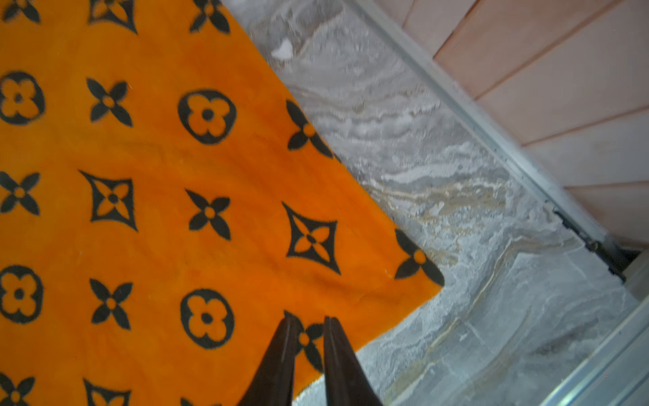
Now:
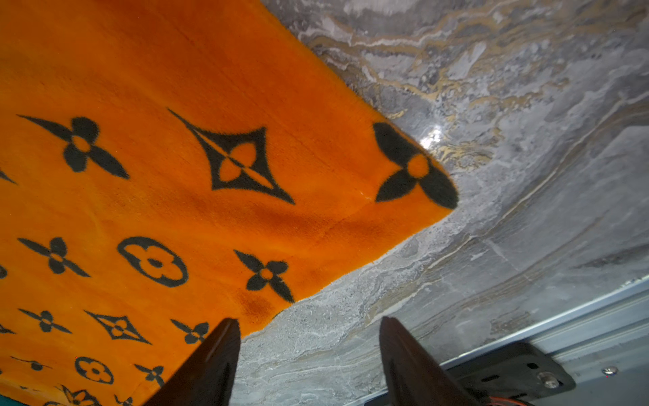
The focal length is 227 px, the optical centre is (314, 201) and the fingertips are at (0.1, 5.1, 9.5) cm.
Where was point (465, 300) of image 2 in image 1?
[463, 387]
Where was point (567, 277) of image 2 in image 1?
[528, 364]
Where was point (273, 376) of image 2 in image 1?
out of view
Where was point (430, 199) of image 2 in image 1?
[428, 277]
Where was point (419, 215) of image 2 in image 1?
[423, 290]
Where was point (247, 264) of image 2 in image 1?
[291, 326]
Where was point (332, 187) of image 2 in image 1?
[368, 265]
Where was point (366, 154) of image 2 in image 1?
[390, 246]
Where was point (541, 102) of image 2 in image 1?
[475, 233]
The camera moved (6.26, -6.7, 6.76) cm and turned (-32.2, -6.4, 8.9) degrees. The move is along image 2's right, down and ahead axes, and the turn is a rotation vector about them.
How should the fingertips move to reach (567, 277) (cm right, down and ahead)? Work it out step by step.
In image 1: (528, 364)
Lens distortion: small, but non-square pixels can throw off triangulation
Depth by eye ≈ 15.4 cm
Right of the camera ≈ 17.2 cm
Down from the camera ≈ 4.9 cm
Offset = (right, down, depth) - fingertips = (17.2, 4.9, 15.4) - (0.1, 5.1, 9.5) = (17.1, -0.2, 5.9) cm
Between the fingers? no
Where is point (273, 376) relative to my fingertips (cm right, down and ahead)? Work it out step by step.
In image 1: out of view, so can't triangulate
Depth by eye ≈ 27.3 cm
Right of the camera ≈ -4.9 cm
Down from the camera ≈ 19.7 cm
Offset = (right, down, depth) - fingertips = (-4.9, 19.7, 27.3) - (0.1, 5.1, 9.5) = (-5.0, 14.6, 17.8) cm
Between the fingers? no
